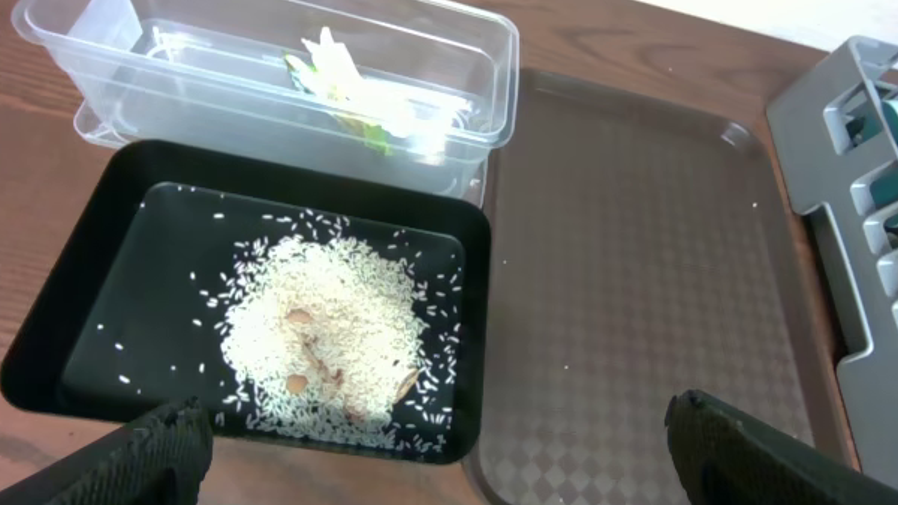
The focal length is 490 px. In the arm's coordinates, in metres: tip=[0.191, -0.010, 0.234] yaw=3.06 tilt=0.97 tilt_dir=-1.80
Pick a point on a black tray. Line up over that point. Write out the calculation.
Black tray: pixel (148, 237)
Where the gripper would land: (350, 479)
Offset right in the picture ≈ -0.158 m
Offset up in the picture ≈ 0.154 m
Picture right, in the arm's axes = (cos(yaw), sin(yaw)) = (cos(3.06), sin(3.06)) = (-0.997, 0.082)
Picture up, in the arm's axes = (-sin(yaw), cos(yaw)) = (-0.082, -0.997)
Move = offset right × picture right + offset up × picture up = -0.158 × (-0.997, 0.082) + 0.154 × (-0.082, -0.997) = (0.145, -0.166) m
Target = tip + move = (0.191, -0.010) + (0.145, -0.166) = (0.336, -0.176) m
Distance to move = √(0.145² + (-0.166)²) = 0.220 m
Already lined up (within 0.02 m)? 0.220 ≥ 0.02, so no
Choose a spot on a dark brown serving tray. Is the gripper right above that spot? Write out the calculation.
Dark brown serving tray: pixel (647, 300)
Where the gripper would land: (350, 479)
Offset right in the picture ≈ 0.233 m
Offset up in the picture ≈ 0.138 m
Picture right, in the arm's axes = (cos(yaw), sin(yaw)) = (cos(3.06), sin(3.06)) = (-0.997, 0.082)
Picture up, in the arm's axes = (-sin(yaw), cos(yaw)) = (-0.082, -0.997)
Move = offset right × picture right + offset up × picture up = 0.233 × (-0.997, 0.082) + 0.138 × (-0.082, -0.997) = (-0.244, -0.118) m
Target = tip + move = (0.191, -0.010) + (-0.244, -0.118) = (-0.053, -0.128) m
Distance to move = √((-0.244)² + (-0.118)²) = 0.271 m
Lined up (within 0.02 m)? 0.271 ≥ 0.02, so no
